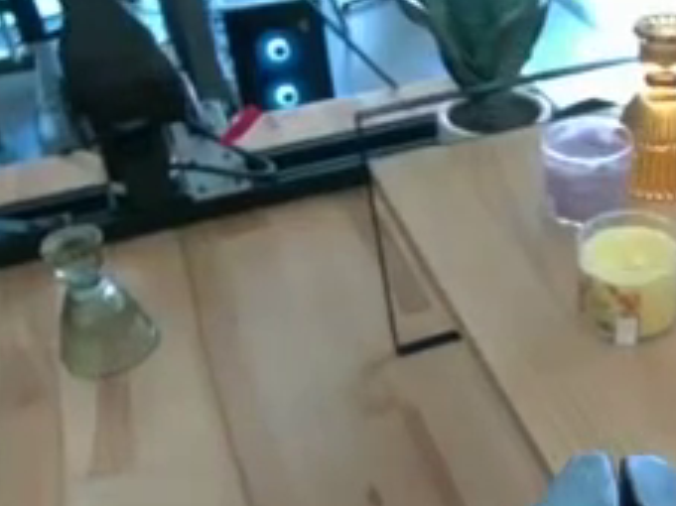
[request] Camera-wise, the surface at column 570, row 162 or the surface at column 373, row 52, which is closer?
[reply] surface at column 570, row 162
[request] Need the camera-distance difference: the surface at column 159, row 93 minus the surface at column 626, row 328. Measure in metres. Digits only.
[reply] 0.378
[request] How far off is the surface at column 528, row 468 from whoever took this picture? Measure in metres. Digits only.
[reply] 0.563
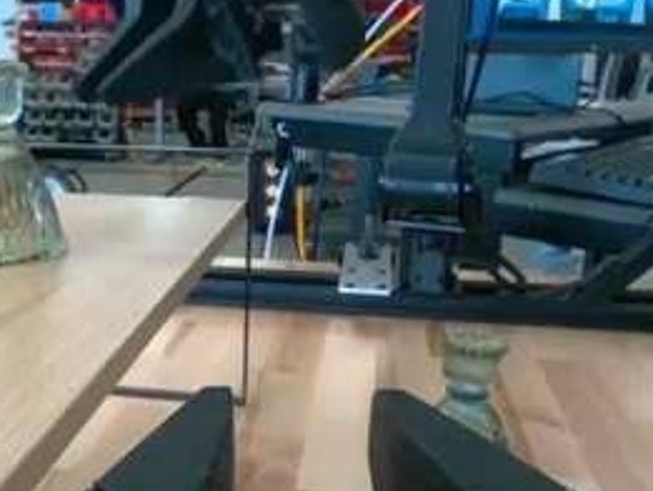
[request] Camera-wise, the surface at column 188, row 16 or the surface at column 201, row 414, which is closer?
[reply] surface at column 201, row 414
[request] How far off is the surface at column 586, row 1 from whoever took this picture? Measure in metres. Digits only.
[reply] 1.168
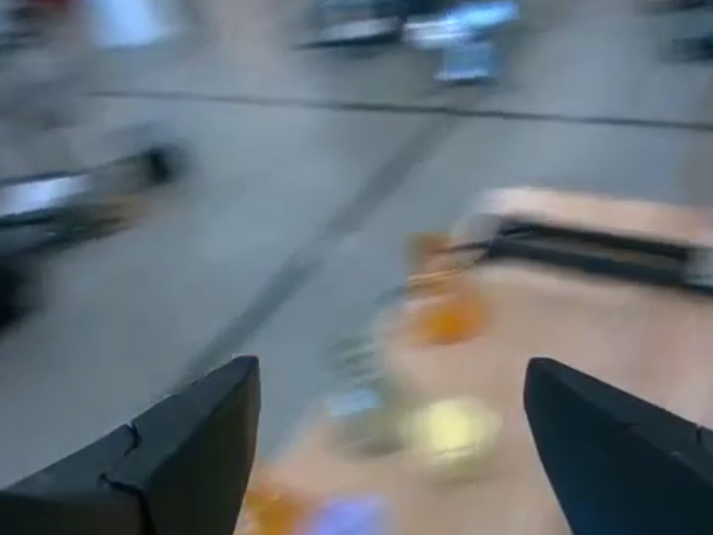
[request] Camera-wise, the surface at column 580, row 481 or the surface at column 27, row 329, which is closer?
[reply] surface at column 580, row 481
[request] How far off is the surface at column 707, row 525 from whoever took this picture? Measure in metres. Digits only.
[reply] 0.061
